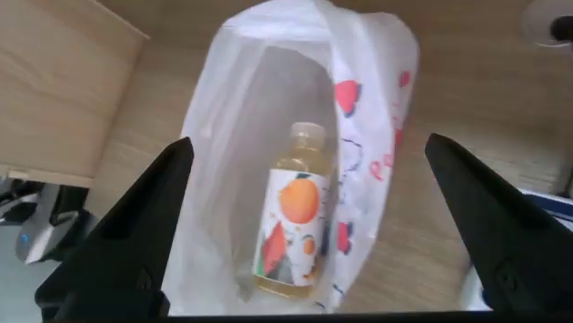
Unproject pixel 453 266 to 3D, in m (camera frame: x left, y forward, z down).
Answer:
(-0.156, 0.277, 0.098)

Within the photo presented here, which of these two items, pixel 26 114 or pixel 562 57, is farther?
pixel 26 114

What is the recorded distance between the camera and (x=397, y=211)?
31.0 centimetres

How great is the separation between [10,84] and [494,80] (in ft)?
2.028

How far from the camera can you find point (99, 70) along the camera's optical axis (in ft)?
1.661

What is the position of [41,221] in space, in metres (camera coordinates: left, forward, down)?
(1.188, 1.421, 0.291)

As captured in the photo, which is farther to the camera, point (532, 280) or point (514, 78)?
point (514, 78)

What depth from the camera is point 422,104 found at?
0.325 m

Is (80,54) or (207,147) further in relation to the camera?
(80,54)

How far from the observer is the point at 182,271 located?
11.55 inches

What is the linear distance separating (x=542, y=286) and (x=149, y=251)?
0.097 metres

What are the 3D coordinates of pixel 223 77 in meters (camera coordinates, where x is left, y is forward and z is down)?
(0.065, 0.306, -0.086)

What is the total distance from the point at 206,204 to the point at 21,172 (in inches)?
14.17

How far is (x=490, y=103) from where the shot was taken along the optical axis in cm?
29.6

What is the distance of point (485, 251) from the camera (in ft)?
0.285

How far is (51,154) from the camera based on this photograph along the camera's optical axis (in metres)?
0.488

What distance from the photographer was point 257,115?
0.354 meters

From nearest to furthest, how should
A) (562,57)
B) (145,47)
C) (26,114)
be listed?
(562,57) < (26,114) < (145,47)

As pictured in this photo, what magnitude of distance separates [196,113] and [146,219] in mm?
232

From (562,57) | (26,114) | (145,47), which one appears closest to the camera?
(562,57)

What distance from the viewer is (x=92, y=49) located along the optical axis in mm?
486

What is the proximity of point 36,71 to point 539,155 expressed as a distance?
0.640 m

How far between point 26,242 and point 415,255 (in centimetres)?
181.5
